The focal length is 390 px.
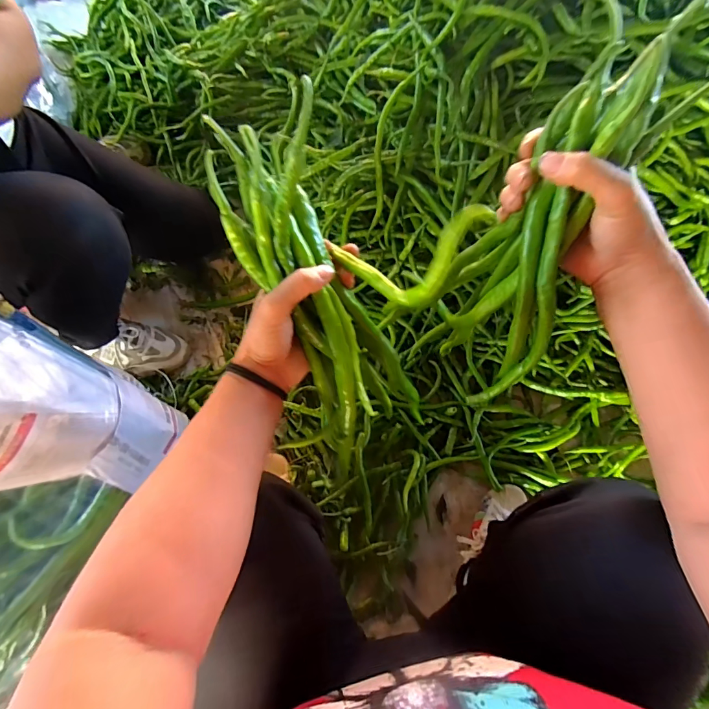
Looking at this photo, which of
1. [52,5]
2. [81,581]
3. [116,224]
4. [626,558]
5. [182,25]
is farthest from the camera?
[52,5]

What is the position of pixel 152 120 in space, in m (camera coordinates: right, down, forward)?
(-0.520, -0.601, 1.005)

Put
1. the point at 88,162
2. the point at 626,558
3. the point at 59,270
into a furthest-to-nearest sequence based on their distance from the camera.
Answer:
1. the point at 88,162
2. the point at 59,270
3. the point at 626,558

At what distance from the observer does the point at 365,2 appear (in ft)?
2.497

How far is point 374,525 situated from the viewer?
27.77 inches

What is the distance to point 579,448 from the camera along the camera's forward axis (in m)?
0.777

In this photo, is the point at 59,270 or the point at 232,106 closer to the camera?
the point at 59,270

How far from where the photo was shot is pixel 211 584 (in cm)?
24.6

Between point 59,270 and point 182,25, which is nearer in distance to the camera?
point 59,270

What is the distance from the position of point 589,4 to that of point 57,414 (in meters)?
0.851

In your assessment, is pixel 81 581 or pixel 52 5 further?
pixel 52 5

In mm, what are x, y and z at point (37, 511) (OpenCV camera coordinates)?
(-392, 194, 473)

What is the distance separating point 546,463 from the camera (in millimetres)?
742

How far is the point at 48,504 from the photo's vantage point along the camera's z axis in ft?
1.591

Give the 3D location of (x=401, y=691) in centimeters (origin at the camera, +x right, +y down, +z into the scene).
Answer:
(2.9, 21.2, 24.4)

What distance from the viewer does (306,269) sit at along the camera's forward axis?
0.309 metres

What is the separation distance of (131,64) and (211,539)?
1.269 metres

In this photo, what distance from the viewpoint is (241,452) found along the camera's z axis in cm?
28.2

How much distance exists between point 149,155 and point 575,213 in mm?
1136

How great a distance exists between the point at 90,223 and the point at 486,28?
60.5 centimetres

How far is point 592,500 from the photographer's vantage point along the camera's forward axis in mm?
349

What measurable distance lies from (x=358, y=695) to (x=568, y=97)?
43.1 centimetres

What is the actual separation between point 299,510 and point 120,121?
1.144 metres
